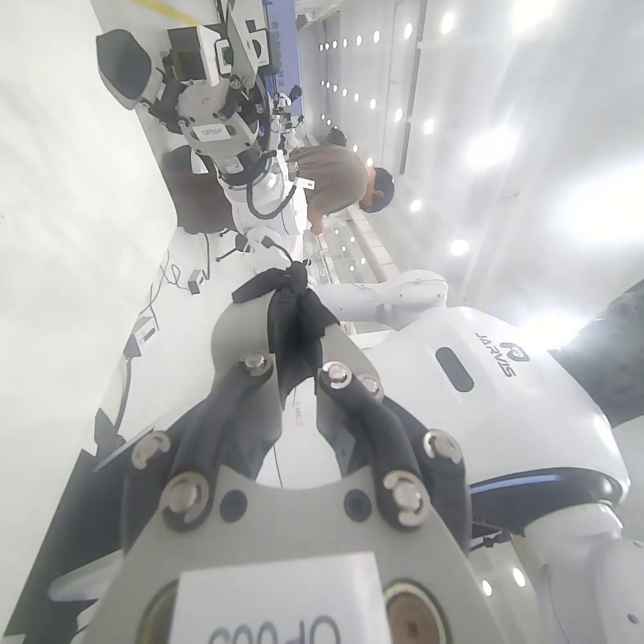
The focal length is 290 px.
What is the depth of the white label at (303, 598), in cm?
4.5
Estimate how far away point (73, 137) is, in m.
0.41
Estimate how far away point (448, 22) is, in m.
4.45
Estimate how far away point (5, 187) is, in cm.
29.9
